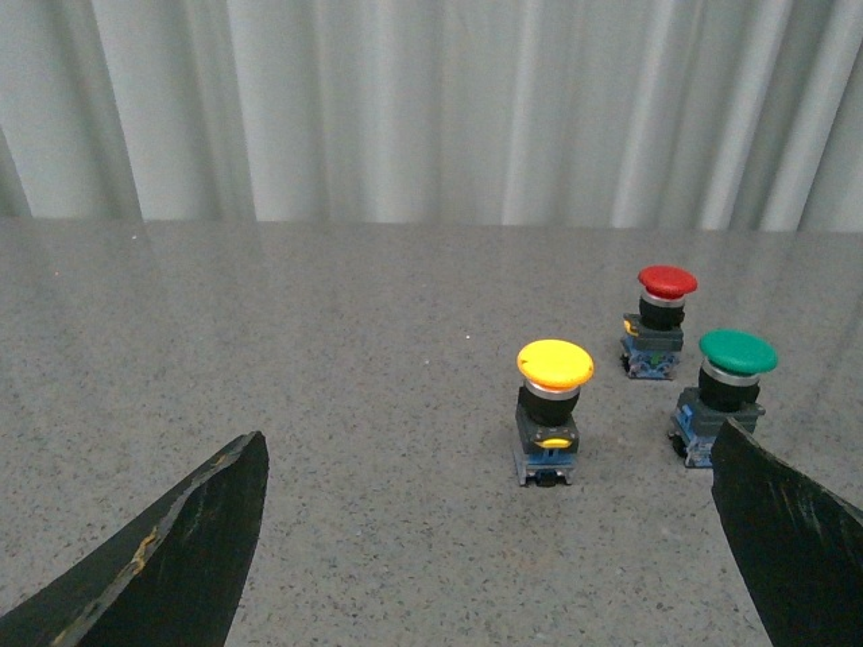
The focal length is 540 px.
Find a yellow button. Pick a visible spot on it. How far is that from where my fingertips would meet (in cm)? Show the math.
Where the fingertips would meet: at (478, 444), depth: about 10.2 cm
Yellow button: at (556, 364), depth: about 27.4 cm
Forward = object depth - fingertip depth = 27.4 - 10.2 = 17.2 cm
Right of the fingertips: about 5.5 cm
Down from the fingertips: about -0.5 cm
Distance = sqrt(forward^2 + right^2 + down^2) = sqrt(17.2^2 + 5.5^2 + (-0.5)^2) = 18.1 cm
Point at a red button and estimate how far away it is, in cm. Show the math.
Pixel: (666, 282)
Opposite edges: (642, 283), (696, 283)
Apparent size = 696 - 642 = 54 px
Real size: about 3.5 cm
Distance = focal length * real size / apparent size = 540 * 3.5 / 54 = 35.0 cm
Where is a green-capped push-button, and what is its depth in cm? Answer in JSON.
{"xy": [735, 351], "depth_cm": 28.3}
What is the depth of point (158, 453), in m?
0.317
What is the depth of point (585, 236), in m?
0.664
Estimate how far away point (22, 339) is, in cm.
43.2
